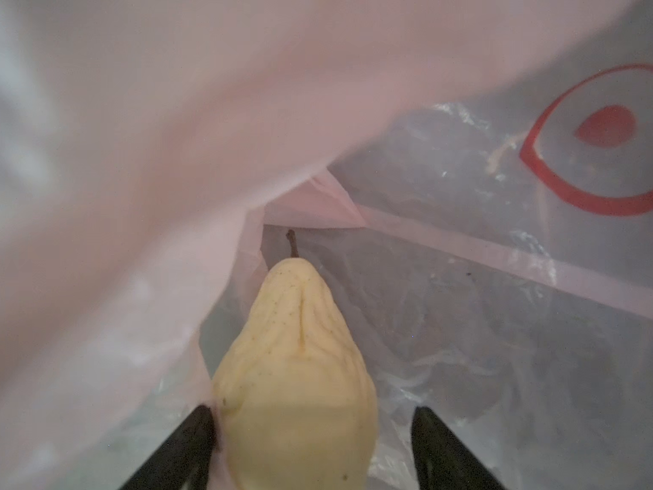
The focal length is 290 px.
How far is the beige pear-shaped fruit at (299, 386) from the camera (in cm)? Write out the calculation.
Actual size ≈ 5.3 cm
Edge pixels: (211, 381), (376, 391)
Size in the image = √((376 − 211)² + (391 − 381)²) = 165 px
Distance from the camera = focal length × actual size / size in the image = 290 × 5.3 / 165 = 9.3 cm
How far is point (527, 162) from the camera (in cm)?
11.5
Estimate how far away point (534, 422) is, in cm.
11.5
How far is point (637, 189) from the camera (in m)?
0.11
